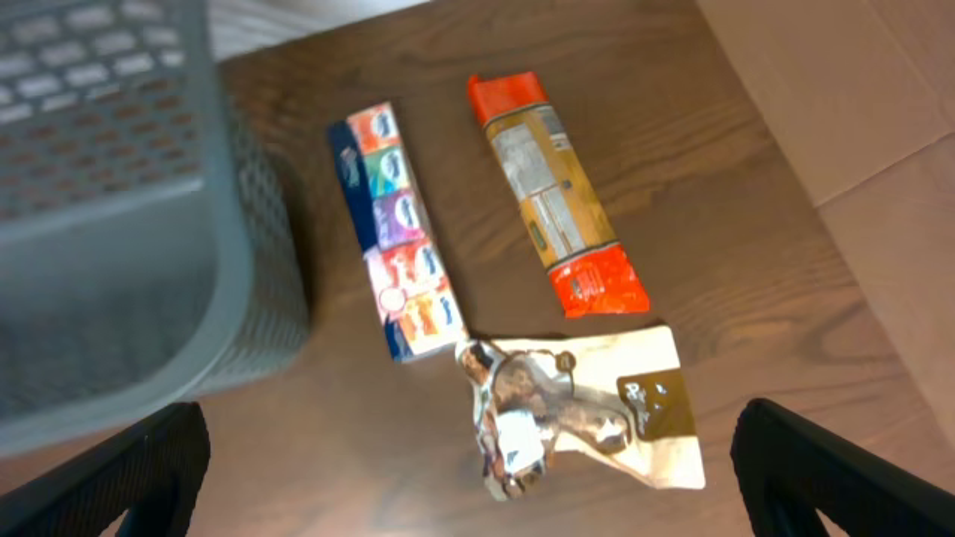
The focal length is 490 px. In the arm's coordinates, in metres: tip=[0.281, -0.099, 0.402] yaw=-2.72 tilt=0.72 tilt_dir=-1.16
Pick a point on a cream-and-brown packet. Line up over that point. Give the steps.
Cream-and-brown packet: at (585, 394)
Going straight down, the gripper lands at: (467, 418)
Offset right in the picture ≈ 0.118 m
Offset up in the picture ≈ 0.025 m
Picture right, in the arm's axes = (cos(yaw), sin(yaw)) = (cos(-2.72), sin(-2.72)) = (-0.912, -0.409)
Picture up, in the arm's axes = (-sin(yaw), cos(yaw)) = (0.409, -0.912)
Move = offset right · picture right + offset up · picture up = 0.118 · (-0.912, -0.409) + 0.025 · (0.409, -0.912) = (-0.097, -0.071) m
Goal = tip + move = (0.281, -0.099) + (-0.097, -0.071) = (0.184, -0.170) m
Length of the move = √((-0.097)² + (-0.071)²) = 0.120 m
Already lined up (within 0.02 m)? 0.120 ≥ 0.02, so no
